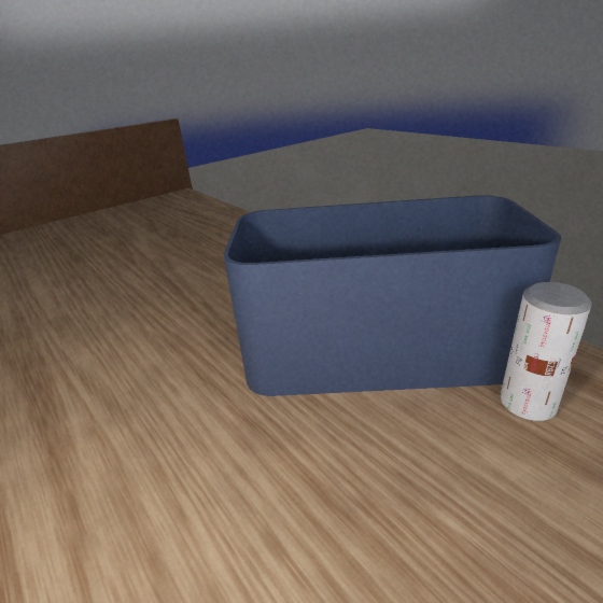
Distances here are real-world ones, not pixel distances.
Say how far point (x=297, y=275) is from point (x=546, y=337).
228 mm
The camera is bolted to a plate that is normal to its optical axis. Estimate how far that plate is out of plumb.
30°
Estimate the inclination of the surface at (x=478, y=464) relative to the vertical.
90°
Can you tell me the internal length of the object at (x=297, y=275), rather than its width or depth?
321 mm
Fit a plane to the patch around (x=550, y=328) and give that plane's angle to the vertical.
0°
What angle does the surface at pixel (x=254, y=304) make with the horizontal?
90°
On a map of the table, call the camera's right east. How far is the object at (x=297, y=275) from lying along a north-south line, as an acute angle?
87°
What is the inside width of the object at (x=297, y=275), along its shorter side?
153 mm
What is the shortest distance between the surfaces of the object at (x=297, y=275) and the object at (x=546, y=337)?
6 mm
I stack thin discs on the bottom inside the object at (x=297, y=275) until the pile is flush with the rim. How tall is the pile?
161 mm
